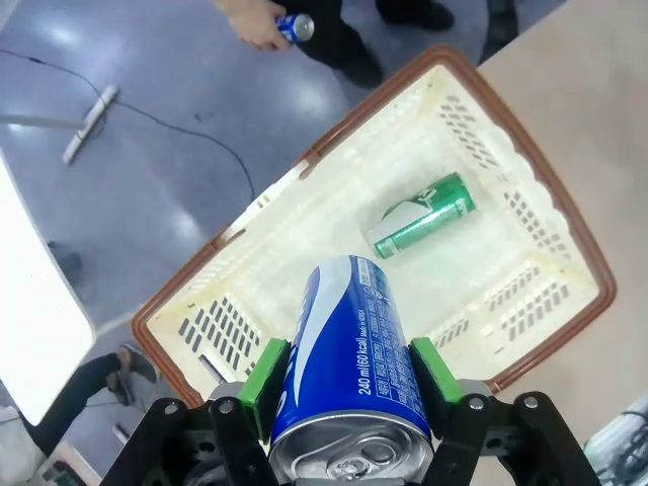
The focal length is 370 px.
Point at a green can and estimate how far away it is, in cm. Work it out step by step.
Position in the image: (424, 215)
Opposite edges: (370, 243), (467, 188)
Apparent span = √((467 - 370)² + (243 - 188)²) = 112 px
Actual span ≈ 12.9 cm
Distance from the camera = focal length · actual span / apparent span = 370 · 12.9 / 112 = 42.6 cm
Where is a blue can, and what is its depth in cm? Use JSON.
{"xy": [349, 380], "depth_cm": 10.1}
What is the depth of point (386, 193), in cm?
45.9
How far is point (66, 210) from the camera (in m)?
1.625
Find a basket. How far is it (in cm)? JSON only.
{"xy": [547, 197], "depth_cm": 24.4}
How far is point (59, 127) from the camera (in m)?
1.461
